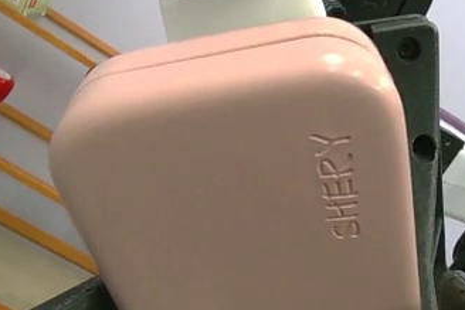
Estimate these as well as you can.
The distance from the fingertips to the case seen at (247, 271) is 34 mm.
